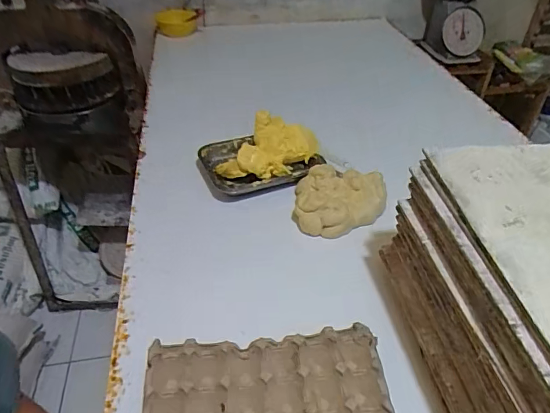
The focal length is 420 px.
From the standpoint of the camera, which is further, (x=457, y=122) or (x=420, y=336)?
(x=457, y=122)

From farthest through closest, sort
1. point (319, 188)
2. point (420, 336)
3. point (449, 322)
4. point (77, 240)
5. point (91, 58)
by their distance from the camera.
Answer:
point (77, 240) > point (91, 58) > point (319, 188) > point (420, 336) > point (449, 322)

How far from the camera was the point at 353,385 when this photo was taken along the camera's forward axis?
564 mm

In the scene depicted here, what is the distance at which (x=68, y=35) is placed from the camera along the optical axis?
1.30m

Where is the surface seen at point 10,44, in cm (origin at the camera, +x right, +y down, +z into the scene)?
(-84.7, -51.9, 134.1)

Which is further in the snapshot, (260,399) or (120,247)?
(120,247)

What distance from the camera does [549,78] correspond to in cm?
193.9

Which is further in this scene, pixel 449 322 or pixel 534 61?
pixel 534 61

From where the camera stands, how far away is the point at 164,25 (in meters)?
1.80

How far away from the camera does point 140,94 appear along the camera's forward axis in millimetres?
1413

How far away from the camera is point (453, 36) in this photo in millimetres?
1727

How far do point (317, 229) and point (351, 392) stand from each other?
318 mm

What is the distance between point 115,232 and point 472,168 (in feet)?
5.20

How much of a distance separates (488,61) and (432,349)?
1.67 meters

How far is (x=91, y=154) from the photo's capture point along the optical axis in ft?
6.12

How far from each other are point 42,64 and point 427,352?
1403 mm

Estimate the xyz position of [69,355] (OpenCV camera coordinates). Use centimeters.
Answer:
(-73.6, 53.6, 149.7)

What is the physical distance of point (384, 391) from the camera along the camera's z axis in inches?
21.05

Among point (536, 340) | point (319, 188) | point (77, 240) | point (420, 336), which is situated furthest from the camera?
point (77, 240)

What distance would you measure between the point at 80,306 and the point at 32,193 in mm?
472

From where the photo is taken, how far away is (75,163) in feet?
6.29

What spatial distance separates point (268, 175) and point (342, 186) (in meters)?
0.16

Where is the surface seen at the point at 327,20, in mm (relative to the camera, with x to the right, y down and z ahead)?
(254, -891, 1998)
